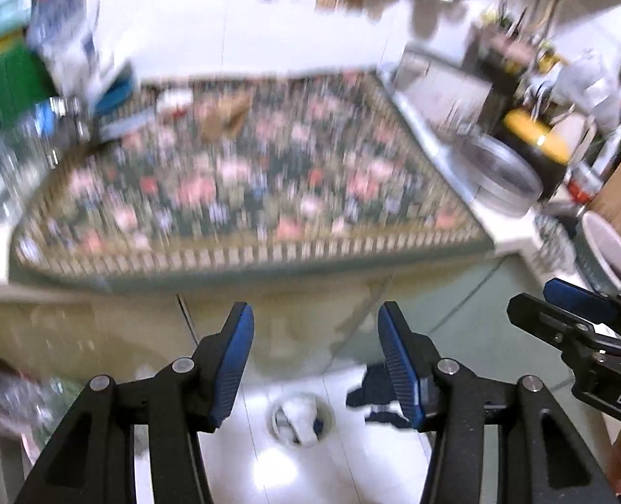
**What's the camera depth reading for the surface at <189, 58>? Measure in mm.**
about 555 millimetres

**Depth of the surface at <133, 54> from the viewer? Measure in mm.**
about 494 millimetres

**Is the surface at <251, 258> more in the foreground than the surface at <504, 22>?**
yes

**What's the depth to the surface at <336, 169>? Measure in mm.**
about 480 millimetres

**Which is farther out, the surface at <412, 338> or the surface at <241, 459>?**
the surface at <241, 459>

